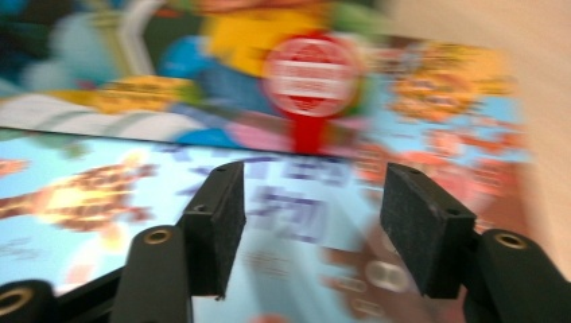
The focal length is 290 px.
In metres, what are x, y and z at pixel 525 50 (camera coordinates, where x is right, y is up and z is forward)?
(0.183, 0.085, 0.221)

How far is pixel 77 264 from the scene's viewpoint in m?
0.111

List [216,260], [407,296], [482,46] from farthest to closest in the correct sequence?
[482,46], [407,296], [216,260]

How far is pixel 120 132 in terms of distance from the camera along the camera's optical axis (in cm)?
14.5

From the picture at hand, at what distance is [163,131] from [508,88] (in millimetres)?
187

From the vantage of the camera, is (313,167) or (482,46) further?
(482,46)

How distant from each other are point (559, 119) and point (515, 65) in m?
0.052

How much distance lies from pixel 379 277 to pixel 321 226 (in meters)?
0.028

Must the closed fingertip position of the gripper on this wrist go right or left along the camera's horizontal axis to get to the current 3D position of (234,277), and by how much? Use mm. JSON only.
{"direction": "left", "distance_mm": 27}

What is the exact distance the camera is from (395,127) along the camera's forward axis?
147 mm

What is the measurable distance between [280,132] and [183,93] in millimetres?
53

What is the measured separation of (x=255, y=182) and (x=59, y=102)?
115 mm

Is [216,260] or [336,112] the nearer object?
[216,260]

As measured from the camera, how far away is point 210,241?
0.067 metres

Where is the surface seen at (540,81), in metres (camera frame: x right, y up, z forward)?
(0.179, 0.056, 0.203)

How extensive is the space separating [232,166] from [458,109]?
5.02 inches

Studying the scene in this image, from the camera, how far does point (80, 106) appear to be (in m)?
0.152

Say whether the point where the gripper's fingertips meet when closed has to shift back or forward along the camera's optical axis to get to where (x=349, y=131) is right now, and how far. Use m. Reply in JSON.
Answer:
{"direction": "forward", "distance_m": 0.027}

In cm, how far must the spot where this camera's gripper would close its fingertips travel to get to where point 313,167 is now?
2.2

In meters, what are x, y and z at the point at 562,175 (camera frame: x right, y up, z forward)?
(0.156, -0.008, 0.163)

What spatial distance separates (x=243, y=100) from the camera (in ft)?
0.462

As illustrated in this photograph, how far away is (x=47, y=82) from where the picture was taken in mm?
154

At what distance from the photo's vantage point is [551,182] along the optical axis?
16.2 cm

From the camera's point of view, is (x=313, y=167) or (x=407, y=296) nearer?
(x=407, y=296)

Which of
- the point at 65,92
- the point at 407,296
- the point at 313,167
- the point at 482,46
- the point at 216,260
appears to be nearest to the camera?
the point at 216,260

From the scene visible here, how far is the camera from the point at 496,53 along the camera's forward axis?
179mm

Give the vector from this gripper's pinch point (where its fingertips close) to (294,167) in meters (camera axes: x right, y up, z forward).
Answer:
(-0.005, 0.004, 0.022)
